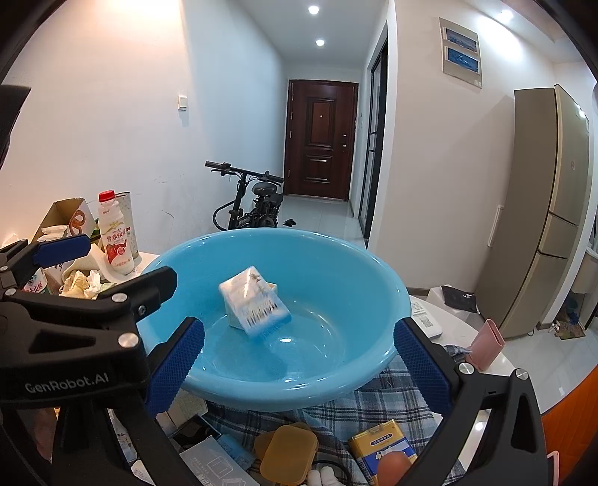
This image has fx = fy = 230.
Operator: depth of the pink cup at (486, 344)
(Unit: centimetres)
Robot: Estimated at 23.6 centimetres.
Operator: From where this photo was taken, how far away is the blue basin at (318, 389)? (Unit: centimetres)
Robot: Somewhere near 12.1 centimetres.
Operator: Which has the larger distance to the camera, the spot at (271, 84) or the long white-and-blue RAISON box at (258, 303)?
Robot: The spot at (271, 84) is farther.
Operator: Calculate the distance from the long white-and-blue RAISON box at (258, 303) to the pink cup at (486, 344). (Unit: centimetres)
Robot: My estimate is 33.9 centimetres.
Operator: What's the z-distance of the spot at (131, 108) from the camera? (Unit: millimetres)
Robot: Roughly 684 millimetres.
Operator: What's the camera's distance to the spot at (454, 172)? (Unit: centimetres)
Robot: I'd say 117.7 centimetres.
